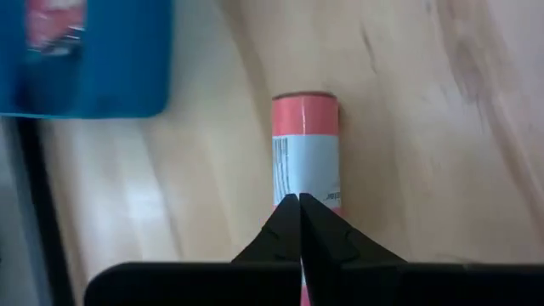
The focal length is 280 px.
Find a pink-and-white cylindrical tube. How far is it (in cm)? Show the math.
Pixel: (304, 110)
Edges: (273, 154), (339, 152)
Size in the image = √((339 - 273)² + (154 - 152)²) = 66 px
Physical size ≈ 3.1 cm
Depth = focal length · physical size / size in the image = 280 · 3.1 / 66 = 13.2 cm
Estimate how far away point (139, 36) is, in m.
0.174
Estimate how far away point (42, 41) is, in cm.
21.3
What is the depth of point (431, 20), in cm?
13.3
